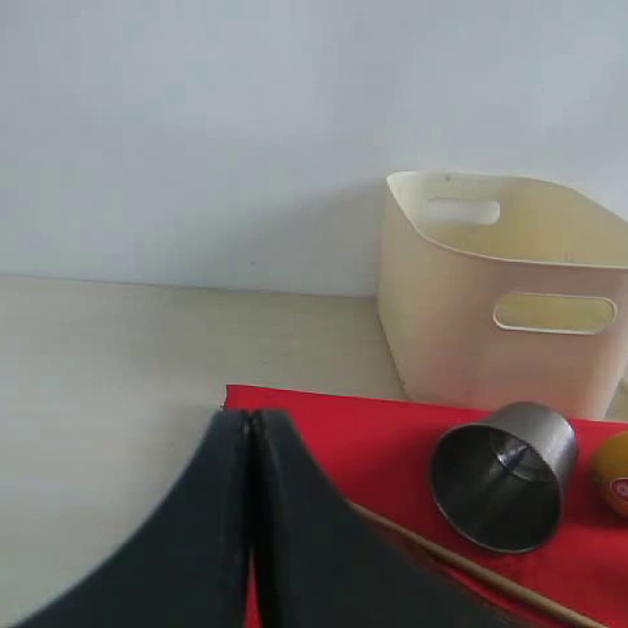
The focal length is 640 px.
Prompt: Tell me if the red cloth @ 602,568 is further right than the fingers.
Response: Yes.

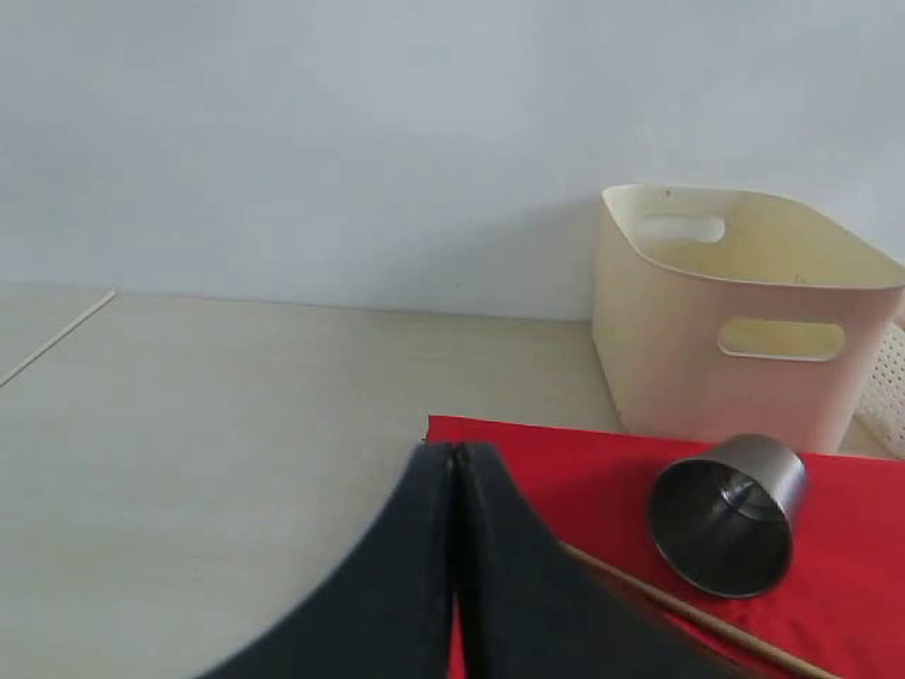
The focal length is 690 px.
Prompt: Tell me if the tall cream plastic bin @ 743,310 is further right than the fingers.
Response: Yes.

